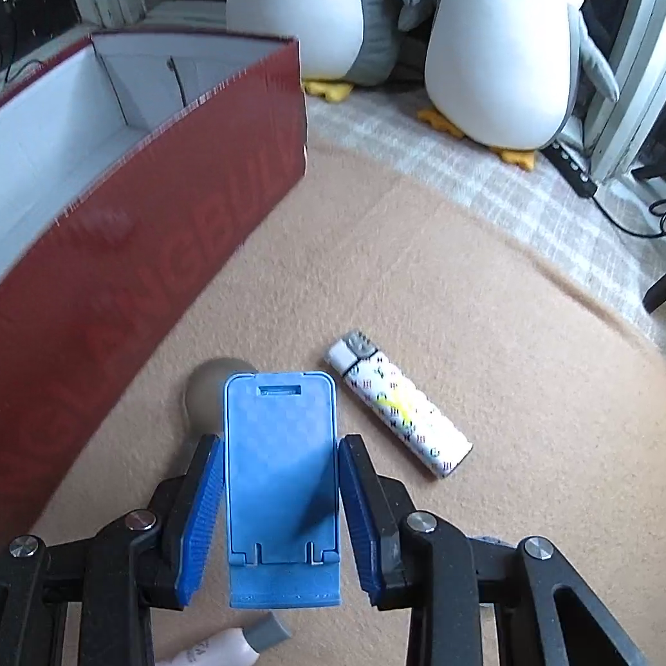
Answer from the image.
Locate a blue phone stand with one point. column 282, row 476
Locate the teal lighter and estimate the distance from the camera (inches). I can't answer that: there isn't a teal lighter in the photo.
